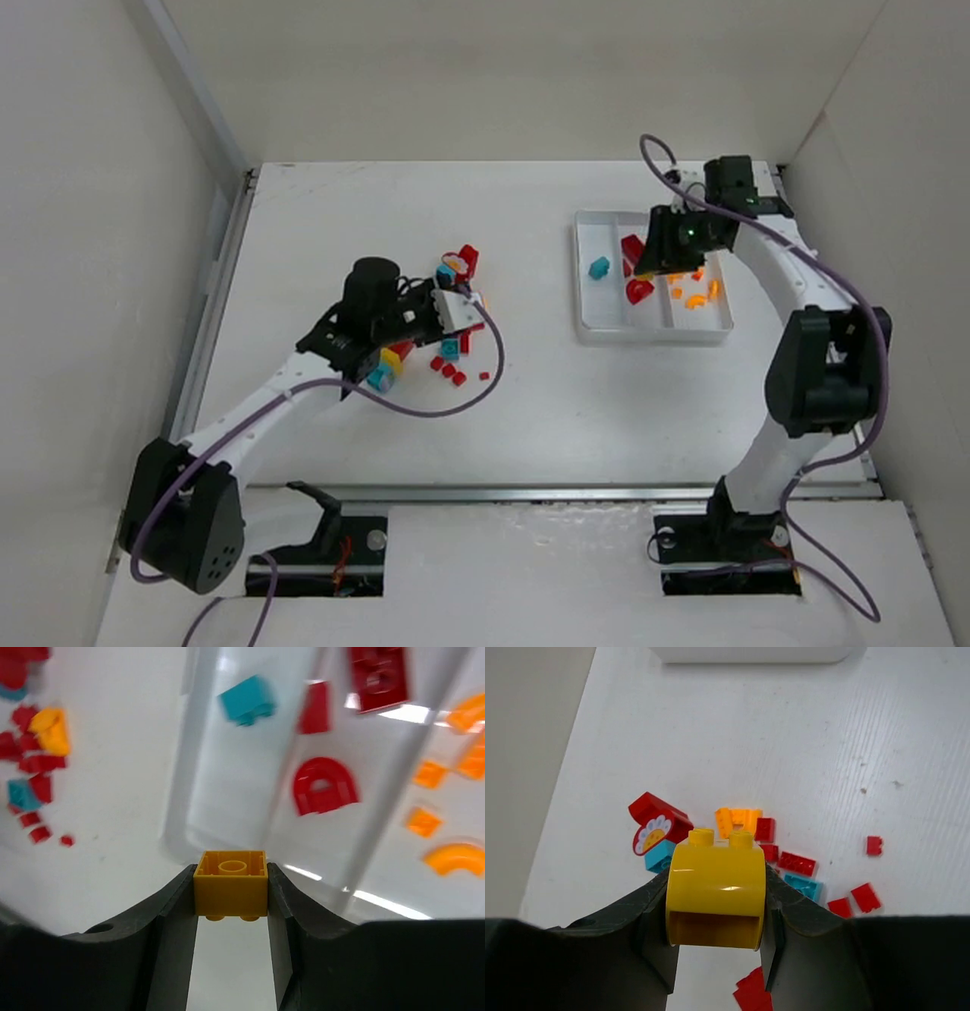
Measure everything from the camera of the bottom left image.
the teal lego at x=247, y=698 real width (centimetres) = 3.7
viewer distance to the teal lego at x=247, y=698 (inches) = 7.9
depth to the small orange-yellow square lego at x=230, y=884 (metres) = 0.125
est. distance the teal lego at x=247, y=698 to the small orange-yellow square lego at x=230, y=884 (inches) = 5.3
